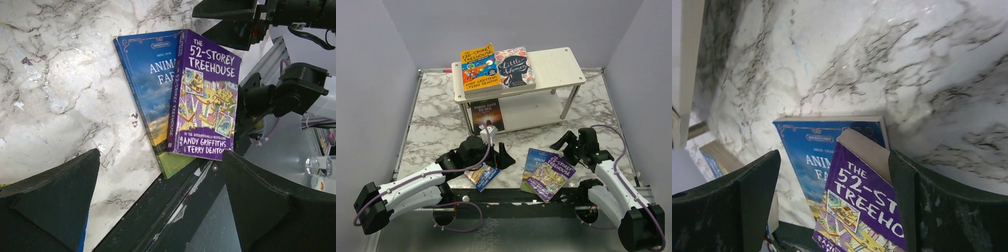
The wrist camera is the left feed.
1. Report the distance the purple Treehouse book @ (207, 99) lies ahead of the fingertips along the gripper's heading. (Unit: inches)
Close to 6.8 inches.
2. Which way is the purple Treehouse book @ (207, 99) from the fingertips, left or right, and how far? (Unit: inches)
It comes to 2.7 inches right.
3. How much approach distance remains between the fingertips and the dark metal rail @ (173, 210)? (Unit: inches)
The dark metal rail @ (173, 210) is 1.0 inches ahead.
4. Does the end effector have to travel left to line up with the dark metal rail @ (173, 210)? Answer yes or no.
no
